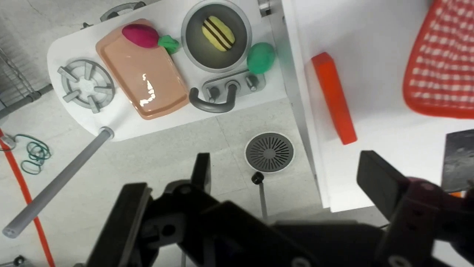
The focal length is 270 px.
Out of the red block and the pink tray, which is closer in? I'd say the red block.
Which one is farther, camera-wise: the grey burner or the grey arched faucet? The grey burner is further away.
How wide does the green ball measure? Around 6.2 cm, I'd say.
